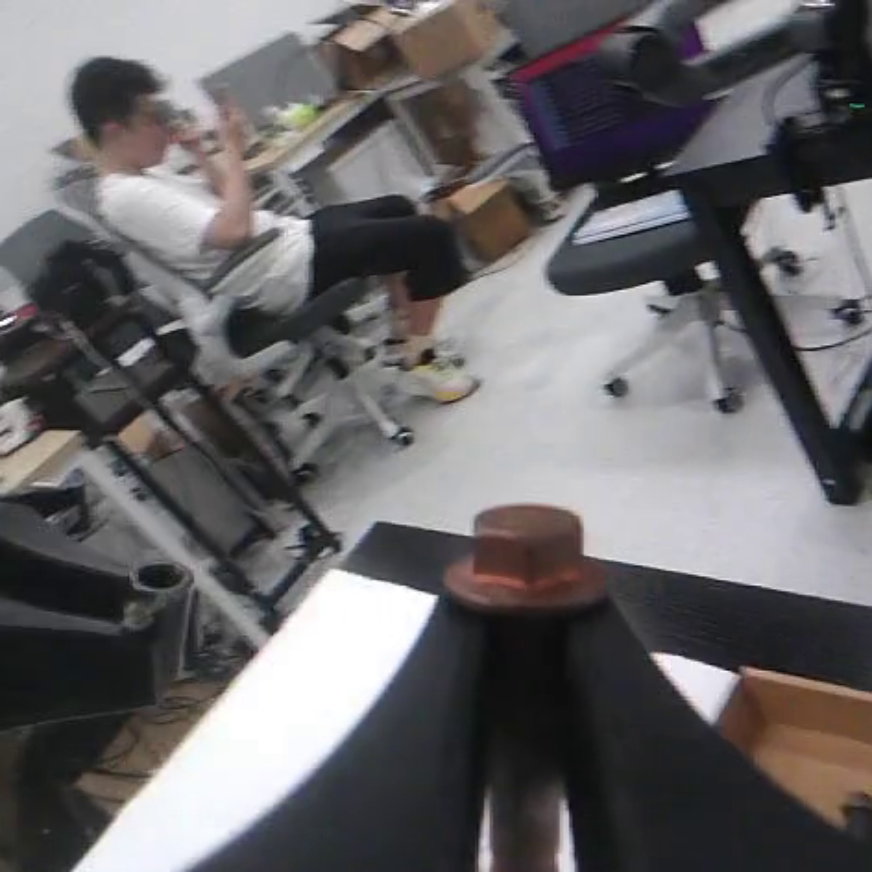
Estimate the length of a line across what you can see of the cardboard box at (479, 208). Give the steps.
Actual size ≈ 27.6 cm
Edge pixels: (465, 186), (507, 249)
Size in pixels = √((507 − 465)² + (249 − 186)²) = 76 px
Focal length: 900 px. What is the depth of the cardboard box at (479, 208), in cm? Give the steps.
Depth = focal length × actual size / size in pixels = 900 × 27.6 / 76 = 326.8 cm
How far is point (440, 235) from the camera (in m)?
2.600
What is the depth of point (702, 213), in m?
1.401
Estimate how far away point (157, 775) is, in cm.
83.6
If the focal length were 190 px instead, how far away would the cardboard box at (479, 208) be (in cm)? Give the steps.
Depth = focal length × actual size / size in pixels = 190 × 27.6 / 76 = 69.0 cm
